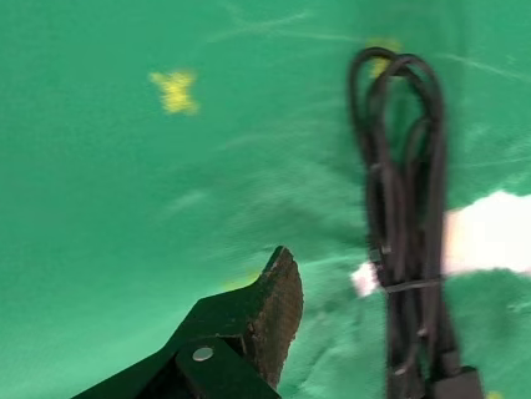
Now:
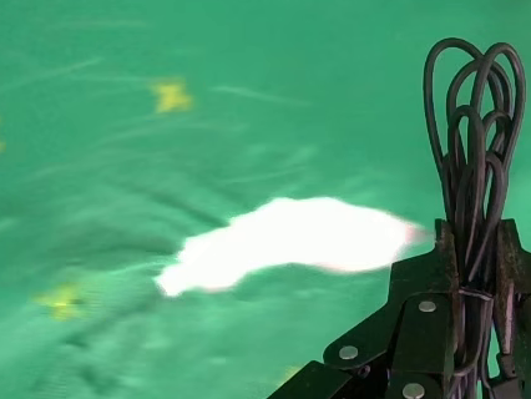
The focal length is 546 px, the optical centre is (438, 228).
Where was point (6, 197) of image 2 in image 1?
[198, 167]
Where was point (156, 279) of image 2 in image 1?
[350, 276]
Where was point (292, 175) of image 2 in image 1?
[517, 165]
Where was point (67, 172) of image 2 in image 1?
[265, 143]
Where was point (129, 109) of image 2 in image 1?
[338, 73]
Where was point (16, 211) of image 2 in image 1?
[207, 183]
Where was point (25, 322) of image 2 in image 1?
hidden
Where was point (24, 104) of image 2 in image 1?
[225, 60]
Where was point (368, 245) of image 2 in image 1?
out of view
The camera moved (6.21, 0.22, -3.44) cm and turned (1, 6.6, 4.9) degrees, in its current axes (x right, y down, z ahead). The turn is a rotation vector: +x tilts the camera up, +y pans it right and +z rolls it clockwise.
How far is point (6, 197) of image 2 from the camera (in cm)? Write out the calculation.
Same point in image 1: (198, 167)
Lens distortion: too large to triangulate
Depth by eye: about 20.1 cm
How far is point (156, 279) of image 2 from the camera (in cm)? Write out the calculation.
Same point in image 1: (350, 276)
Lens distortion: small
Without the rotation = (350, 276) rotated by (-1, -6.6, -4.9) degrees = (289, 297)
Disparity in x = 289 - 156 = 133 px
Pixels from centre = 289 - 438 = -149 px
Depth = (focal length * move right - pixels from centre * move ahead) / disparity = (546 * 6.21 - (-149) * (-3.44)) / 133 = (3390.66 - 512.56) / 133 = 2878.1 / 133 = 21.6 cm
